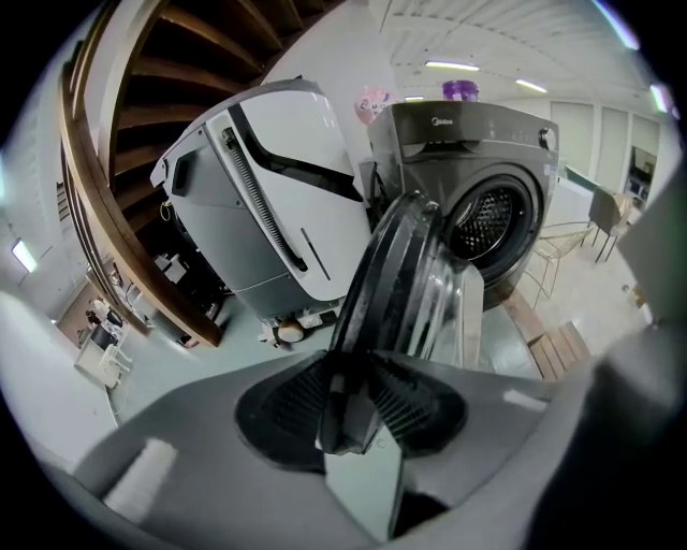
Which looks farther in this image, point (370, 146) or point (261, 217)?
point (370, 146)

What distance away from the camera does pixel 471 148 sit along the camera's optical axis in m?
0.262

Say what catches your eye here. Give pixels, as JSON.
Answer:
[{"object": "door", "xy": [400, 274]}]

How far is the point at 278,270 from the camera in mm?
570

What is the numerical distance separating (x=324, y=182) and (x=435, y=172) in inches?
12.39

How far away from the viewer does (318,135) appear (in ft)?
1.282

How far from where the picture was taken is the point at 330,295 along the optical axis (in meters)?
0.692

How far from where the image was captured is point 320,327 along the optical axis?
35.54 inches

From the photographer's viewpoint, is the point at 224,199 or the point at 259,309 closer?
the point at 224,199

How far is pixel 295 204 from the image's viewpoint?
46.1 cm

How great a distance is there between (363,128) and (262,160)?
0.563 m

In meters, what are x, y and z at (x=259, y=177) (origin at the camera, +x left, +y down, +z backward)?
(0.253, -0.271, -0.391)

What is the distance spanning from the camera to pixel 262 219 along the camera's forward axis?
0.457 metres

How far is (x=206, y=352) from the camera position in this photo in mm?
925

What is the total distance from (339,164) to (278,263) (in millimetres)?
398

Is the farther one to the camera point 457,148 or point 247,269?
point 247,269

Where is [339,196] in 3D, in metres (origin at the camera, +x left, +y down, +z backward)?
(0.025, -0.247, -0.495)

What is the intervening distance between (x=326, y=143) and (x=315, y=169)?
93 mm
